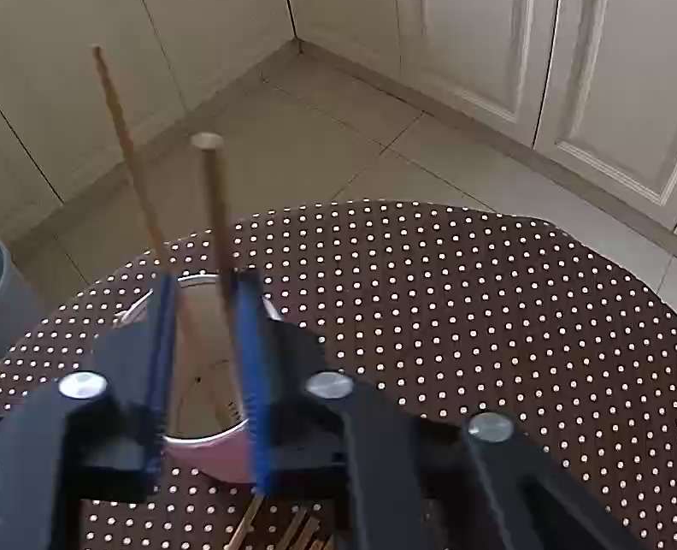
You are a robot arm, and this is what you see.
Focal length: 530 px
1. Assess if the surface at (393,238) is at a larger distance from the camera than the surface at (11,298). Reply YES or NO.
NO
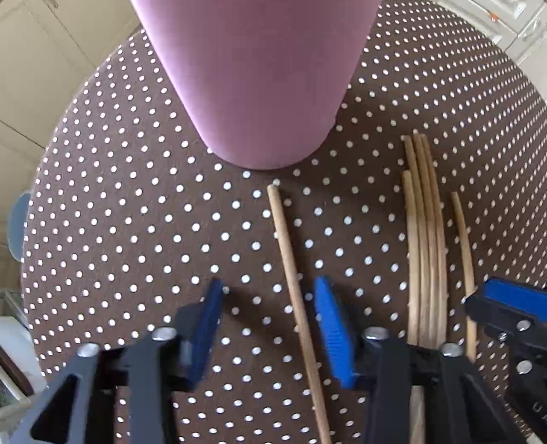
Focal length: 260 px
2. Assess if the pink cup at pixel (258,60) is at a larger distance from the camera than the surface at (145,100). Reply YES or NO.
NO
